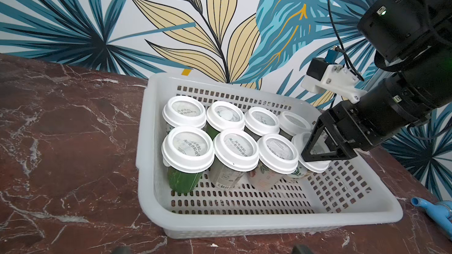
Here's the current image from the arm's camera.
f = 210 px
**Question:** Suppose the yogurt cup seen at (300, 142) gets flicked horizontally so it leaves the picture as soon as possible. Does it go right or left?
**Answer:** right

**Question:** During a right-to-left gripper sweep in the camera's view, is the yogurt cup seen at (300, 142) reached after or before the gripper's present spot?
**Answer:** before

